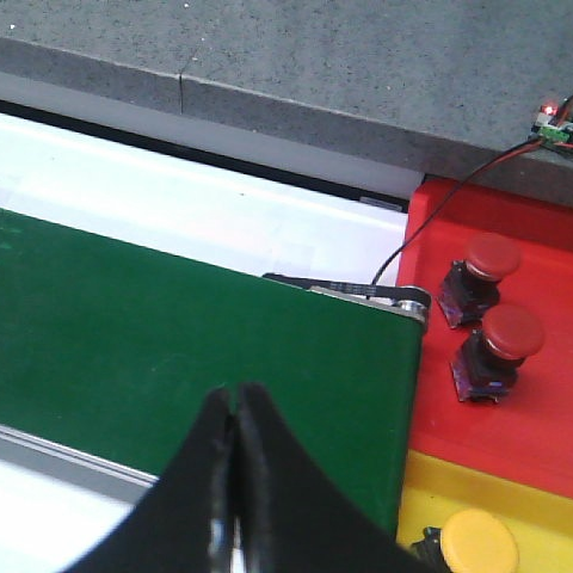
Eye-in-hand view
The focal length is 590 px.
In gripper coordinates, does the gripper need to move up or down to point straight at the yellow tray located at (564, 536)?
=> down
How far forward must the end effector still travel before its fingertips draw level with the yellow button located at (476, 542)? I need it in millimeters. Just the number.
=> 130
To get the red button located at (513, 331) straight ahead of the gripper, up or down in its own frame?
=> down
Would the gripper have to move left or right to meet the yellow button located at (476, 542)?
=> right
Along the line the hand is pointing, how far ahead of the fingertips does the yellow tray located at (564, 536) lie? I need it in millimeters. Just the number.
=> 187
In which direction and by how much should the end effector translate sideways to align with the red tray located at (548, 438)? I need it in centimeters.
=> right: 21.2
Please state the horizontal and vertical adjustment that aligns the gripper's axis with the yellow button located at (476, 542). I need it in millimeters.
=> right: 118; down: 156
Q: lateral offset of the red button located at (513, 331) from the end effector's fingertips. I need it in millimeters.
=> right: 172
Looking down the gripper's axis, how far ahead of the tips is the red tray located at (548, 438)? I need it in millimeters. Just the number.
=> 242
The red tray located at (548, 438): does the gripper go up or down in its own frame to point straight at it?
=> down
